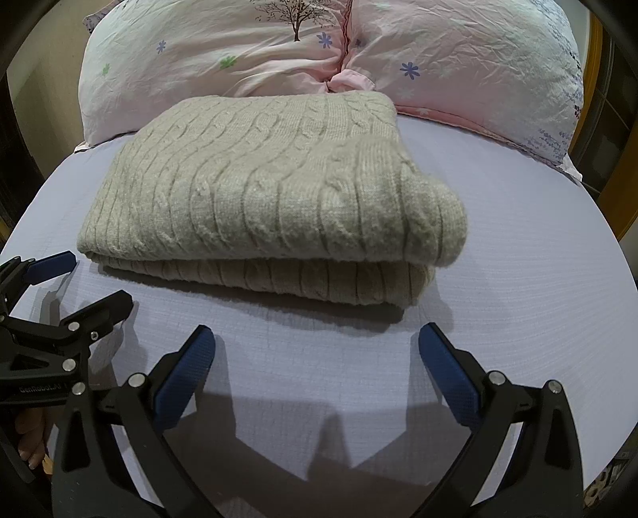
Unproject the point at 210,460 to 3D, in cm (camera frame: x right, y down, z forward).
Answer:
(-5.0, 9.2, 7.9)

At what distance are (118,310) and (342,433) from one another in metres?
0.14

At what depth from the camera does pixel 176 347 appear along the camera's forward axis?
111mm

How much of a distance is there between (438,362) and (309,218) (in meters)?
0.08

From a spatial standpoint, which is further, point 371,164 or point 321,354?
point 321,354

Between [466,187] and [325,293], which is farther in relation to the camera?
[466,187]

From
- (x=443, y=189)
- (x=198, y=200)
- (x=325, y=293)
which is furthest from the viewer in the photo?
(x=325, y=293)

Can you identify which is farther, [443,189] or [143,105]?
[143,105]

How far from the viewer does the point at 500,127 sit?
0.25 m

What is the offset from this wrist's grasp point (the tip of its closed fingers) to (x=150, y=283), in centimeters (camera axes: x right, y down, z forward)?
(-10.9, -2.3, 0.3)

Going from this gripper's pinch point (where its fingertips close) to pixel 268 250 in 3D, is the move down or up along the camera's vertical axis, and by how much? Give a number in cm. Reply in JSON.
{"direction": "up", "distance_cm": 4.1}

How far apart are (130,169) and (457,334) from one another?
21.5 centimetres

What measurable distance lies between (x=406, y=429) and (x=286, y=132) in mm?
172

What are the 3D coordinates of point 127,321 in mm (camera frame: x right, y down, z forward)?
(-118, 37, 116)

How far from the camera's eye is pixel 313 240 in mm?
77

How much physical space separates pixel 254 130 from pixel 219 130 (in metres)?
0.02

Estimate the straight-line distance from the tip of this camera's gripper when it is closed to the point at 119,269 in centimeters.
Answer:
15.1

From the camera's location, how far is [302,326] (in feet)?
0.39

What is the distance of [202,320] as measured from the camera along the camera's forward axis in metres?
0.12

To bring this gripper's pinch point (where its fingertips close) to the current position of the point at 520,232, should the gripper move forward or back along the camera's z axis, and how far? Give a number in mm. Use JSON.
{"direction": "forward", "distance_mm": 31}

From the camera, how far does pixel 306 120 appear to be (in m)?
0.14

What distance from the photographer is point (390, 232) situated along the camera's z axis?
0.225 ft

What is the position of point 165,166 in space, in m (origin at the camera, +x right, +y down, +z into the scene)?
(-0.076, -0.048, 0.099)

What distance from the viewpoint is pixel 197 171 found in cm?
9.0

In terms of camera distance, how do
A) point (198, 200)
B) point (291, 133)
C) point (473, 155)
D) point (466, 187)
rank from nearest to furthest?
point (198, 200), point (291, 133), point (466, 187), point (473, 155)

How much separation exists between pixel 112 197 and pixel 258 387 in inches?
5.85

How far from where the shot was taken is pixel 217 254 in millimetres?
98
